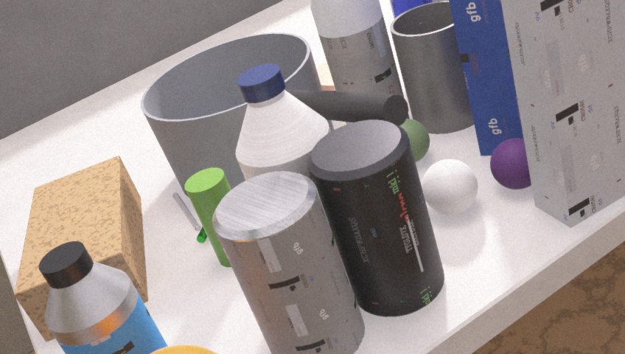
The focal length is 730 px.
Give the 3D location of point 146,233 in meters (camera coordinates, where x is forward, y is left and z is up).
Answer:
(0.682, 0.155, -0.053)

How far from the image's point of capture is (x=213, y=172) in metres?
0.58

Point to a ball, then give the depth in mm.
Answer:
(449, 186), 544 mm

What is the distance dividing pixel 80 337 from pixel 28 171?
483mm

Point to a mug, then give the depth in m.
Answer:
(432, 68), 0.637 m

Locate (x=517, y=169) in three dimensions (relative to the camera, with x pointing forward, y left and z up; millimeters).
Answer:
(548, -154, 5)

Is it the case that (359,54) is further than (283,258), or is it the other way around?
(359,54)

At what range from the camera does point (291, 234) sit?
41.5cm

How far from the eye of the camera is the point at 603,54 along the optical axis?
467 millimetres

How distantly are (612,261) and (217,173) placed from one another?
109.5 cm

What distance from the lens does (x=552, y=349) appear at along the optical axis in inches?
51.10

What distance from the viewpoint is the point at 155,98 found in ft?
2.38

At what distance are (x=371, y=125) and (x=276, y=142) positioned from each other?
6.3 cm

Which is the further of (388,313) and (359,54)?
(359,54)

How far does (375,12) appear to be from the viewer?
629mm

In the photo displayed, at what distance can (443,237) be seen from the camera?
55.2 centimetres

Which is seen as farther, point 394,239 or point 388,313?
point 388,313

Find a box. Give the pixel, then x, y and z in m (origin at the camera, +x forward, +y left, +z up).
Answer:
(87, 218), at (0.626, 0.193, -0.036)

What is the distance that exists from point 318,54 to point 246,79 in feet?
1.47

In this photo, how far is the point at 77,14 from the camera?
3.243 feet

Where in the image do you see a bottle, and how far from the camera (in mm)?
[95,306], 451 mm
